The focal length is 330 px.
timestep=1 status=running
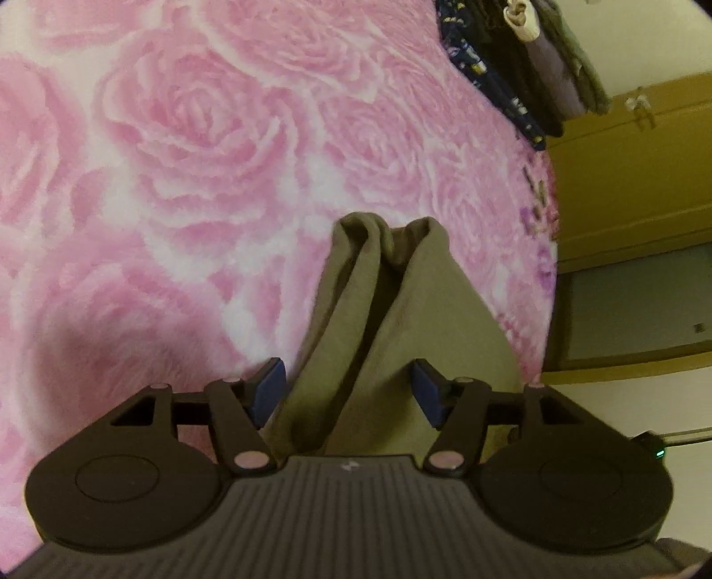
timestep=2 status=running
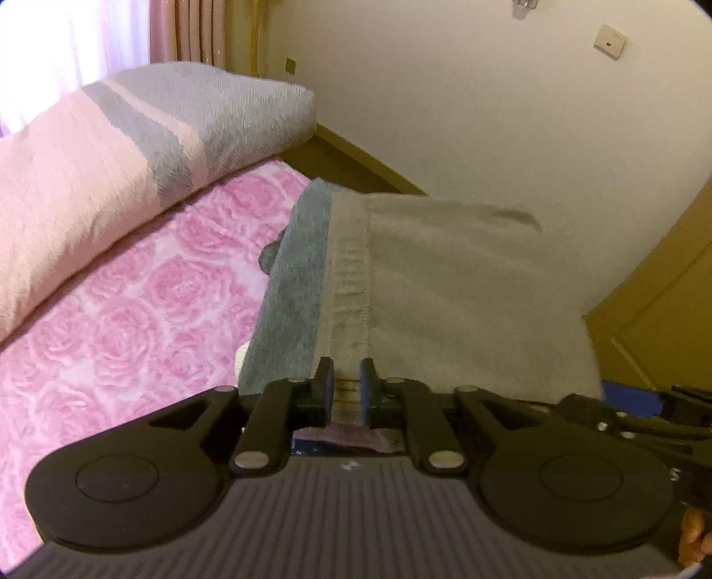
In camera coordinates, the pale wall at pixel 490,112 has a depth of 105.3 cm.
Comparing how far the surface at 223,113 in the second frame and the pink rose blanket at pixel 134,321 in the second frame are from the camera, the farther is the surface at 223,113 in the second frame.
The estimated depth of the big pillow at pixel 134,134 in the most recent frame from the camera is 49.4 cm.
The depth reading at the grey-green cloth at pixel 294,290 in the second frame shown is 26.4 cm.
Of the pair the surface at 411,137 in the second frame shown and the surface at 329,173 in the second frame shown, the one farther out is the surface at 329,173 in the second frame shown.
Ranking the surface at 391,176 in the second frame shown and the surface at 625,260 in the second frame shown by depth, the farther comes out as the surface at 391,176 in the second frame shown.
